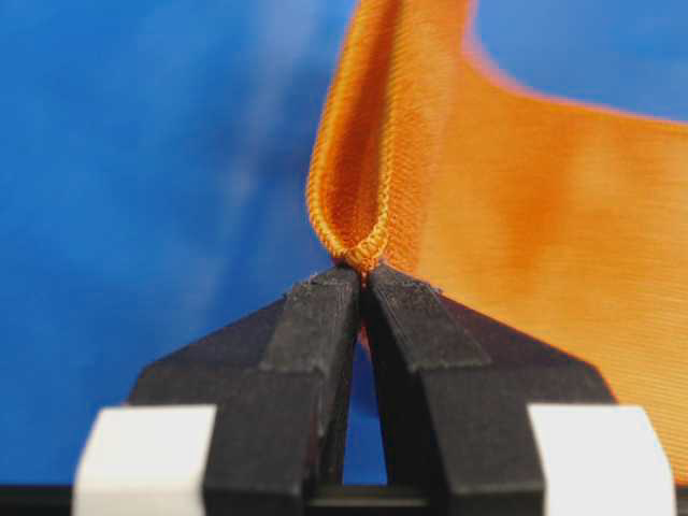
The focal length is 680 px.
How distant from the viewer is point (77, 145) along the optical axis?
29.8cm

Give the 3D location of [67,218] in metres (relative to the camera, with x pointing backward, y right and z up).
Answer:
(-0.285, -0.110, 0.015)

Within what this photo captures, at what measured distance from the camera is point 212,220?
28.0 cm

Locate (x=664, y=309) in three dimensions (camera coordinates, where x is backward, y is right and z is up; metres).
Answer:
(-0.239, 0.117, -0.019)

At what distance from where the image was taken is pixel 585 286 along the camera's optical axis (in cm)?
24.4

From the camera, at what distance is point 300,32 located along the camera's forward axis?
1.035 ft

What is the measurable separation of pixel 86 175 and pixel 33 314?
63 millimetres

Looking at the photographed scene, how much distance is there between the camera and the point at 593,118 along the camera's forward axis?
0.877ft

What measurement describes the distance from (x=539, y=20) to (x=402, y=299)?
0.238 meters

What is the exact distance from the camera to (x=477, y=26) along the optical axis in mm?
310

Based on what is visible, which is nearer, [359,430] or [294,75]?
[359,430]

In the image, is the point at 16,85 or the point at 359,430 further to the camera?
the point at 16,85

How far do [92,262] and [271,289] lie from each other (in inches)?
2.92

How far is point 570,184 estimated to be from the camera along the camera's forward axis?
25.8 cm

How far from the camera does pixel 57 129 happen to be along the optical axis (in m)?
0.302

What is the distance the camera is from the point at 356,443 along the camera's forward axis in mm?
241

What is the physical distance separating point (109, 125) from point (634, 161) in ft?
0.717

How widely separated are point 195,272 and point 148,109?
0.083m

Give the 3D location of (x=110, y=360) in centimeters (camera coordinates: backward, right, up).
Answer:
(-26.1, -8.5, -4.1)

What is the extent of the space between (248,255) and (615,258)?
0.138m
